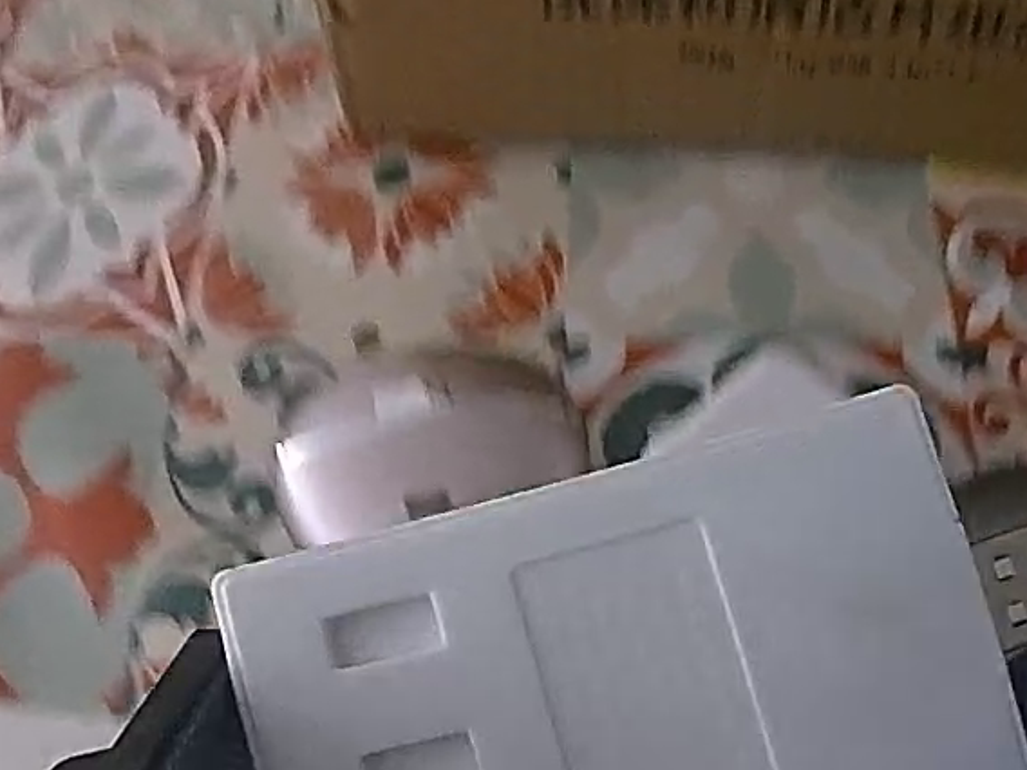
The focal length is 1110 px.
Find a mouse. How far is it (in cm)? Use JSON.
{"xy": [400, 441], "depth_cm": 20.8}
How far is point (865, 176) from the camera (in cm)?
28.0
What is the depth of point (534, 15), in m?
0.237
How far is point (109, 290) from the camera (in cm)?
26.0
